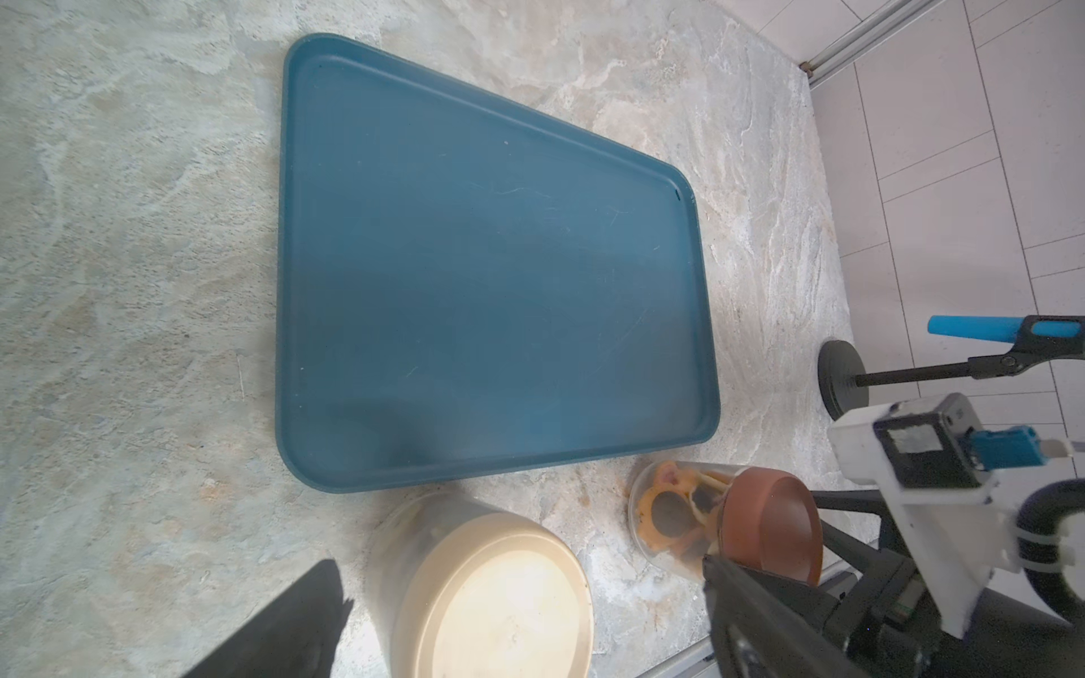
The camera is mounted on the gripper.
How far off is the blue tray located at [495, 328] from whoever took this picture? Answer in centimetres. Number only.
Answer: 27.1
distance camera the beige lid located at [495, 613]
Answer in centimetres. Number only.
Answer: 13.8
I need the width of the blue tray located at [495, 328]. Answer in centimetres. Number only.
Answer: 26.8
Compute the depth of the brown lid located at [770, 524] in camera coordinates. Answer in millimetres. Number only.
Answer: 247
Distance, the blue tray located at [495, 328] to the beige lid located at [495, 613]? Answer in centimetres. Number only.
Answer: 17.0
